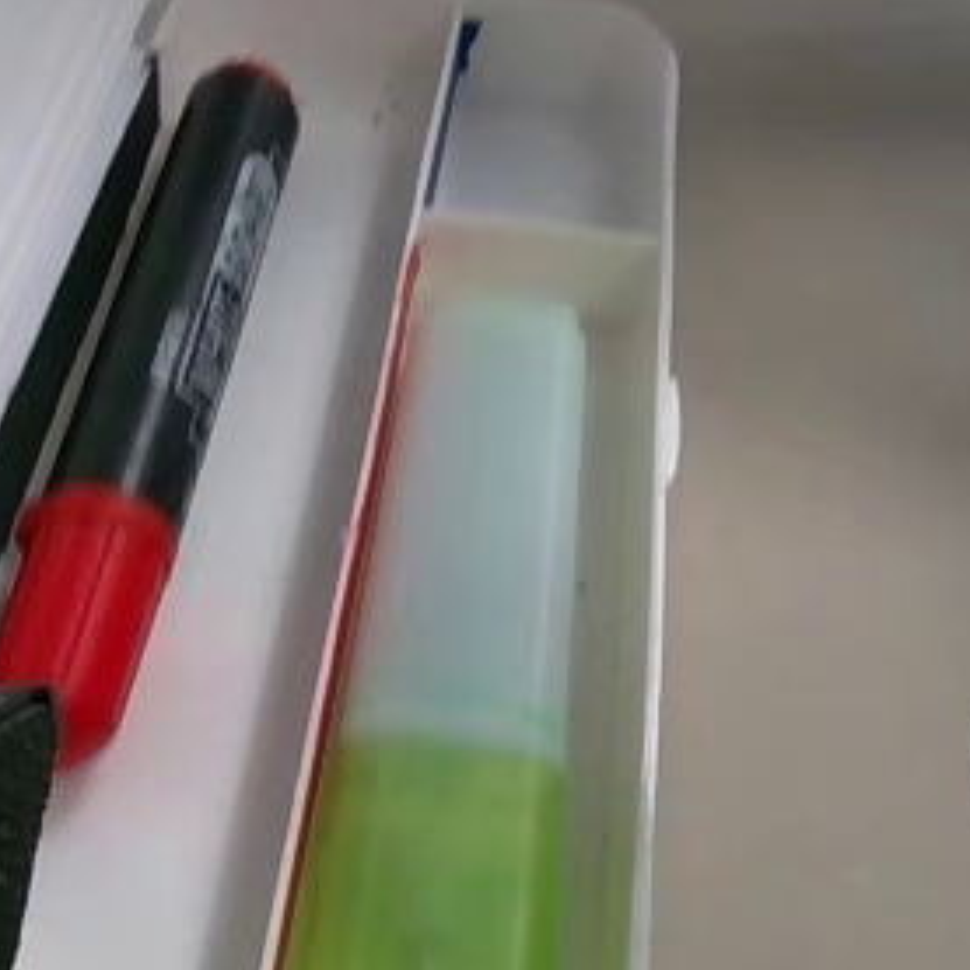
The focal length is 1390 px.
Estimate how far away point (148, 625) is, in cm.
16.4
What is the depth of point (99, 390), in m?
0.174
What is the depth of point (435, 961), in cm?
14.0
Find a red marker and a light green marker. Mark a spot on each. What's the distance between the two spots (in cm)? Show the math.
Red marker: at (138, 400), depth ~ 17.3 cm
Light green marker: at (456, 723), depth ~ 15.8 cm
Gap across the image ~ 5.6 cm
Depth gap = 17.3 - 15.8 = 1.5 cm
Total distance = sqrt(gap across the image**2 + depth gap**2) = sqrt(5.6**2 + 1.5**2) = 5.8 cm
